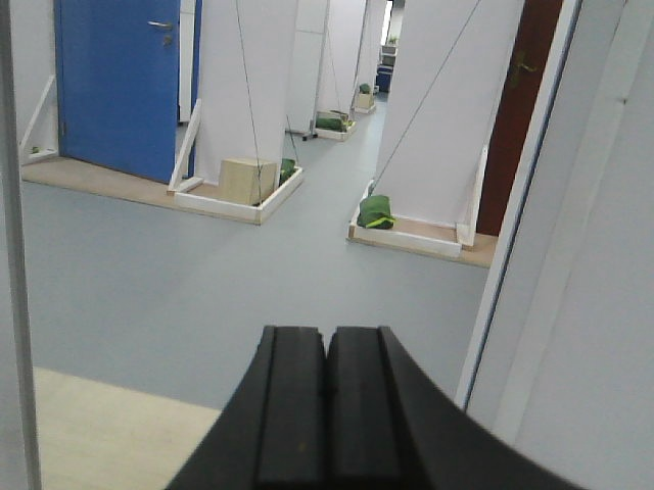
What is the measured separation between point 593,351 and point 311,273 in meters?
1.855

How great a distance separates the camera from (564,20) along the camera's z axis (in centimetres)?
48.1

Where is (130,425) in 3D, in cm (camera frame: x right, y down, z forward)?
(-51.8, 51.7, 133.3)

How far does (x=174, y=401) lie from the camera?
144.1cm

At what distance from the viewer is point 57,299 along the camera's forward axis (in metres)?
1.872

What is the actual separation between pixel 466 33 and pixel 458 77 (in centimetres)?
23.7

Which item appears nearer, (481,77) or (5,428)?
(5,428)

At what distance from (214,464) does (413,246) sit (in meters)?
2.773

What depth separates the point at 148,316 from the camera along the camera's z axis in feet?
6.041

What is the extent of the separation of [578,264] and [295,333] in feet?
1.619

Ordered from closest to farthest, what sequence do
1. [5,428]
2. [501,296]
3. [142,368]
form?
[501,296]
[5,428]
[142,368]

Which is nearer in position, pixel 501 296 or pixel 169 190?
pixel 501 296

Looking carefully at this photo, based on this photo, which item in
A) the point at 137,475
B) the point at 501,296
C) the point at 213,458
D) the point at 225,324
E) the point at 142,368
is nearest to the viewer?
the point at 213,458

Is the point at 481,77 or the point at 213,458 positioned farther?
the point at 481,77

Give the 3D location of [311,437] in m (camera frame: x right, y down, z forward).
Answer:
(-0.003, 0.032, 0.078)

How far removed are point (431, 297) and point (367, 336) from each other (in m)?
2.268

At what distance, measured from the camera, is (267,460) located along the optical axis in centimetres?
7.2

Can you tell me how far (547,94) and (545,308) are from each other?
227 millimetres

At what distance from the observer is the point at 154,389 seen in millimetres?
1486

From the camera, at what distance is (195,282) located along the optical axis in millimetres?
2130

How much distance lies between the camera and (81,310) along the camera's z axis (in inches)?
71.64

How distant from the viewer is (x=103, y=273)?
2.101 meters

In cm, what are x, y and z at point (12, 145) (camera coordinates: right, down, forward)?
(-37.2, -9.7, 60.2)
